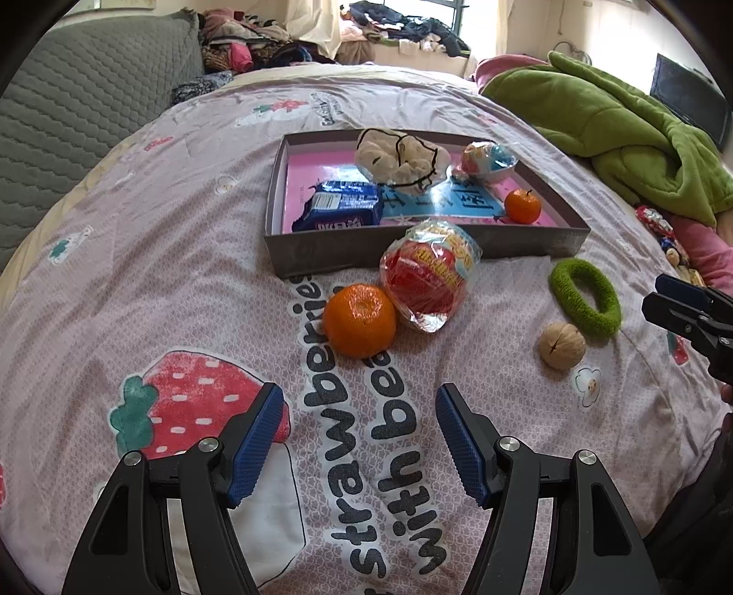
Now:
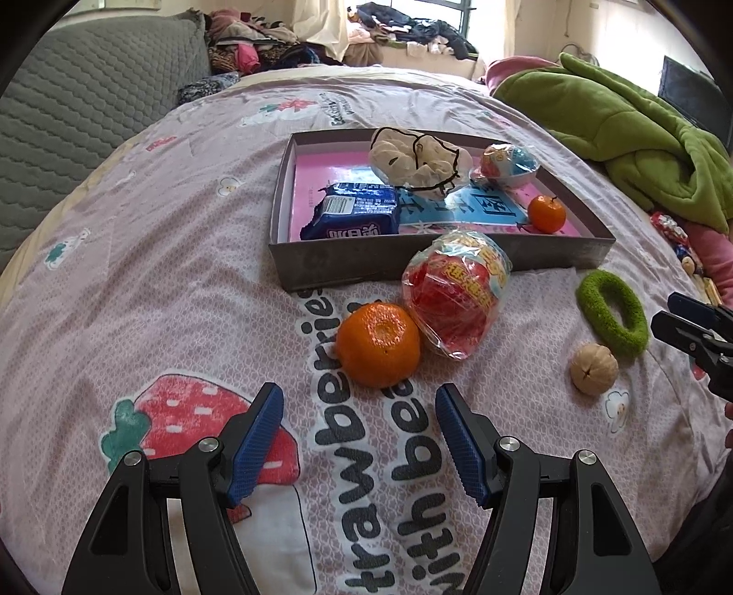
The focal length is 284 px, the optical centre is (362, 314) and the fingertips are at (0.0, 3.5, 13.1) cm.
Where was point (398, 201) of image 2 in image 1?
[381, 197]
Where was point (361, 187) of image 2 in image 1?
[346, 185]
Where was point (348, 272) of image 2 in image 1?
[334, 260]
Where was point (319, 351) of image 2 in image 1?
[308, 327]
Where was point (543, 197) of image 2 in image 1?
[519, 191]
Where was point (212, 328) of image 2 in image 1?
[214, 311]
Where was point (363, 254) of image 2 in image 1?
[348, 244]
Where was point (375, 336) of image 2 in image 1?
[355, 311]
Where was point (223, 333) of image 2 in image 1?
[223, 315]
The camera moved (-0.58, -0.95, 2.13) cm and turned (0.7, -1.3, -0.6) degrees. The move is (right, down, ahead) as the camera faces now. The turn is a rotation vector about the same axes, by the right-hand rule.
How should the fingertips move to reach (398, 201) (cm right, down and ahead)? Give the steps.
Match in image 1: (381, 197)
Lens distortion: too large to triangulate
Estimated depth ≈ 19.7 cm
Right of the camera ≈ 2.7 cm
Down from the camera ≈ -8.3 cm
Offset = (right, down, depth) − fingertips = (2.7, -8.3, 19.7) − (0.0, 3.5, 13.1) = (2.7, -11.8, 6.6) cm
Between the fingers? no
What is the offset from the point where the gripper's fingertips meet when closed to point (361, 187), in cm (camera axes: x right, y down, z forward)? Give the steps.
Match in image 1: (346, 185)
Lens distortion: small
Without the rotation = (346, 185) rotated by (-0.7, 1.3, 0.6) degrees = (354, 189)
Disparity in x = 354 − 361 = -7 px, too small to triangulate
Estimated depth ≈ 20.1 cm
Right of the camera ≈ -0.1 cm
Down from the camera ≈ -9.6 cm
Offset = (right, down, depth) − fingertips = (-0.1, -9.6, 20.1) − (0.0, 3.5, 13.1) = (-0.1, -13.1, 7.0) cm
Between the fingers? no
